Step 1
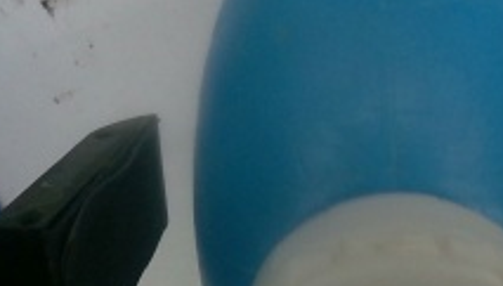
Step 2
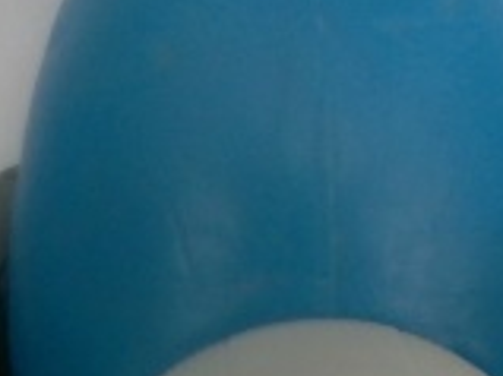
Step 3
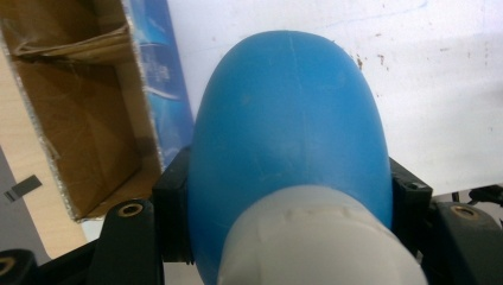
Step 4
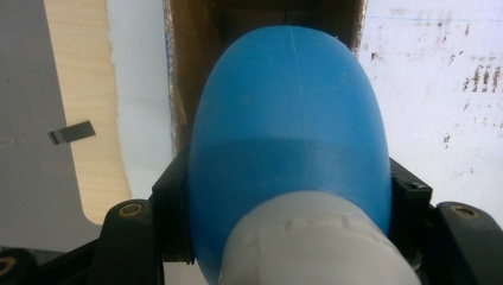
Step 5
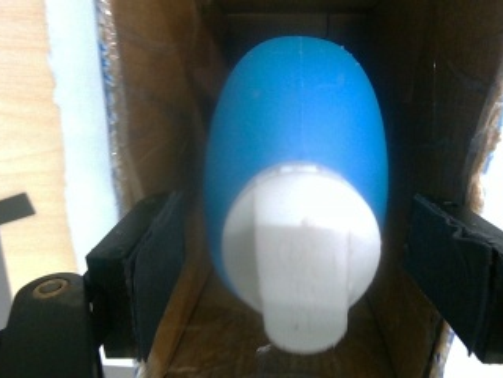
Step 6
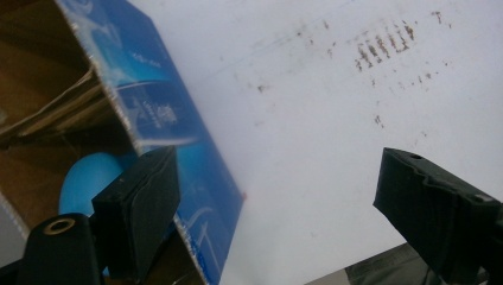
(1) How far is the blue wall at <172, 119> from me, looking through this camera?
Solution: roughly 22.0 centimeters
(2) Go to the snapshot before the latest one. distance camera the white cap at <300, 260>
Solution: roughly 6.3 centimeters
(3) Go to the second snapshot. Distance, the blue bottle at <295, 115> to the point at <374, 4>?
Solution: roughly 1.7 centimeters
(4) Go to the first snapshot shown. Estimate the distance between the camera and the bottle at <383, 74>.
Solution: roughly 7.3 centimeters
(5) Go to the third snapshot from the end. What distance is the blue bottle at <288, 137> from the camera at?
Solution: roughly 6.8 centimeters
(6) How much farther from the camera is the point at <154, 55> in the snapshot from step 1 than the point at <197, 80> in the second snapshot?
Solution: 15.9 centimeters
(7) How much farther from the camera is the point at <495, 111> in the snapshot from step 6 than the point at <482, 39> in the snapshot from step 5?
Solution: 20.9 centimeters
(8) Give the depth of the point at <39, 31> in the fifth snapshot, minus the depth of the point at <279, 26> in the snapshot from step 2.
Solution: 17.8 centimeters
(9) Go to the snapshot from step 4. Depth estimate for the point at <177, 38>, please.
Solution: roughly 14.2 centimeters
